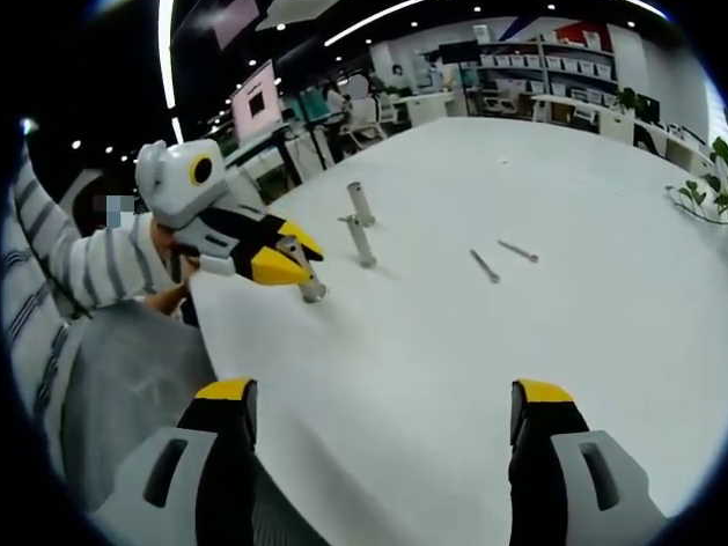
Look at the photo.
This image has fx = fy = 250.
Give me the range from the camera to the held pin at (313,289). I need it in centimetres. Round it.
It's roughly 20 centimetres from the lens.
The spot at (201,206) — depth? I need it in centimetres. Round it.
Looks like 18 centimetres.
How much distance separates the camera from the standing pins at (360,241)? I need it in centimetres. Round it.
Somewhere near 26 centimetres.
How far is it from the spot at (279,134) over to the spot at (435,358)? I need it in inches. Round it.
Straight line: 28 inches.
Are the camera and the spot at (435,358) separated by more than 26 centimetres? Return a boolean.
False
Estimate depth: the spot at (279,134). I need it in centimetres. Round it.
About 62 centimetres.
